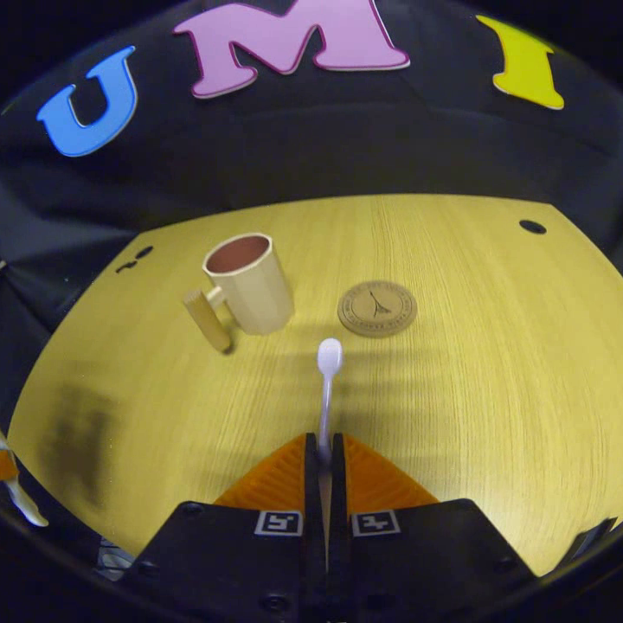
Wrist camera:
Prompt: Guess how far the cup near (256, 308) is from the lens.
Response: 27.3 cm

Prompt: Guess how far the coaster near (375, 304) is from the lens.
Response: 30.4 cm

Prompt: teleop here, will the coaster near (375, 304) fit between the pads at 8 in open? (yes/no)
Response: yes

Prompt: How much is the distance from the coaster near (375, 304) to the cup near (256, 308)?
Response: 13.1 cm

